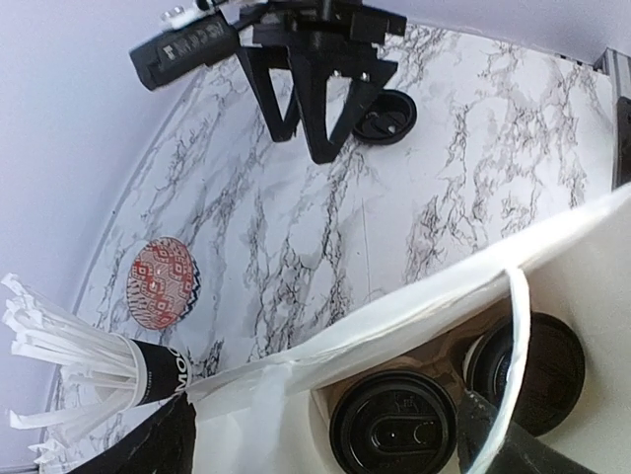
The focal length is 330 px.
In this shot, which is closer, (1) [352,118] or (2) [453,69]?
(1) [352,118]

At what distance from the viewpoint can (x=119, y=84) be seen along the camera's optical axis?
461mm

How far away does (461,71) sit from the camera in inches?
15.76

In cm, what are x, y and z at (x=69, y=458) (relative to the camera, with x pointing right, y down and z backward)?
(-47.6, 40.5, -41.1)

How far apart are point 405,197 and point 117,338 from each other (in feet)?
1.170

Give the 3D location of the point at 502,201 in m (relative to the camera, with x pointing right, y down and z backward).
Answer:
(0.203, -0.047, -0.335)

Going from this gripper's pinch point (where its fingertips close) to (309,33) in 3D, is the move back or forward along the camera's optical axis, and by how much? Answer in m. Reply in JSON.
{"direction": "forward", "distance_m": 0.054}

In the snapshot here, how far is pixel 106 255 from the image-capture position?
501mm

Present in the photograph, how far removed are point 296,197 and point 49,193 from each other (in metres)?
0.417

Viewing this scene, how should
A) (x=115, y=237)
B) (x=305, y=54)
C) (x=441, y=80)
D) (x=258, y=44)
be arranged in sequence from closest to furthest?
(x=305, y=54) < (x=258, y=44) < (x=441, y=80) < (x=115, y=237)

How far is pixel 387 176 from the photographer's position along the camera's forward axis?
0.387 meters

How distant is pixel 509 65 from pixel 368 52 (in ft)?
1.188

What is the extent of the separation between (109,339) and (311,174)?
1.005 feet

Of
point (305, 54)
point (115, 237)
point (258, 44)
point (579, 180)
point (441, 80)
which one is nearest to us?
point (305, 54)

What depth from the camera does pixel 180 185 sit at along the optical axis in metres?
0.487

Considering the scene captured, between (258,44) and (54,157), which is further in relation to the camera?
(54,157)

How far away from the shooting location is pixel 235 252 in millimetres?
418

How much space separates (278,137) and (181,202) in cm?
29.5

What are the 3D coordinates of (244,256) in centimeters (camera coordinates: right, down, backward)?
(-9.8, 1.6, -41.3)

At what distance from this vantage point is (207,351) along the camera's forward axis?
38.9 centimetres

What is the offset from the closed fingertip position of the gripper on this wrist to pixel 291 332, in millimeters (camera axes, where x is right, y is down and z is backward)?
(-35, 46, -273)

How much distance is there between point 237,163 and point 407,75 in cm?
27.7

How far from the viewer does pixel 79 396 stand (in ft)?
1.436

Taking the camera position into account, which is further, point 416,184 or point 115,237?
point 115,237

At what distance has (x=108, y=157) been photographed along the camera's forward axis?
0.500 meters

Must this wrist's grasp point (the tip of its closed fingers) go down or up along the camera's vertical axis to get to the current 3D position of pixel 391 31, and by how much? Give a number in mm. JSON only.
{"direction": "up", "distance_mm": 173}

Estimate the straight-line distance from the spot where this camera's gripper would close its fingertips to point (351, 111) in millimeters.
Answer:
169
